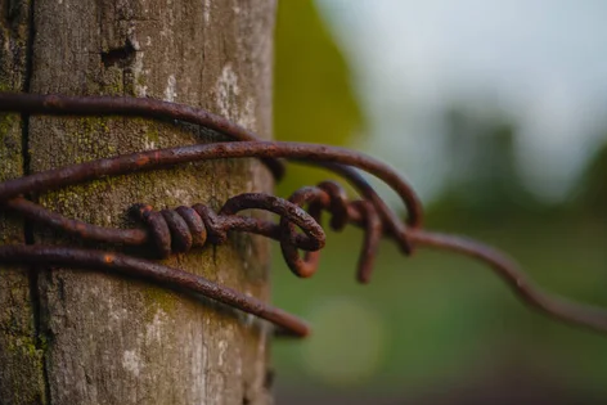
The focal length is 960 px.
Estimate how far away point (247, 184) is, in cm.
20.5
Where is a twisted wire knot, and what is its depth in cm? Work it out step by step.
Pixel: (286, 230)
Edge pixels: (134, 212), (381, 225)
Size in the image = √((381 - 134)² + (225 - 212)²) = 247 px
Real size ≈ 5.2 cm
Distance from the camera = focal length · real size / size in the image = 960 · 5.2 / 247 = 20.2 cm
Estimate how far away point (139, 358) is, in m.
0.202
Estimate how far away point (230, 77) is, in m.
0.204
